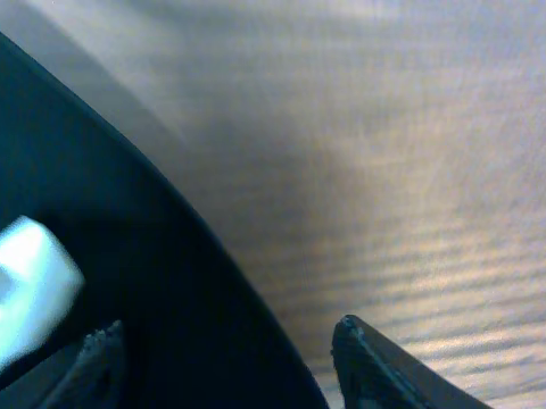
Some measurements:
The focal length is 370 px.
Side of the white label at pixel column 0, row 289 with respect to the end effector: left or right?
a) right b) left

b)

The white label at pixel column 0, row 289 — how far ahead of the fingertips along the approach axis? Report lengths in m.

0.017m

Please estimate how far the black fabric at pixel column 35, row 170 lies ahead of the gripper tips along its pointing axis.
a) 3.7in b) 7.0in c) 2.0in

c)

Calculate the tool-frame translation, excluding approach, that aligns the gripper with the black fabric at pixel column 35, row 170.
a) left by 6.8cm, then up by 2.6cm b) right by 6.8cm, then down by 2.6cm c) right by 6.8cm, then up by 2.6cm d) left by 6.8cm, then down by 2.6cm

a)

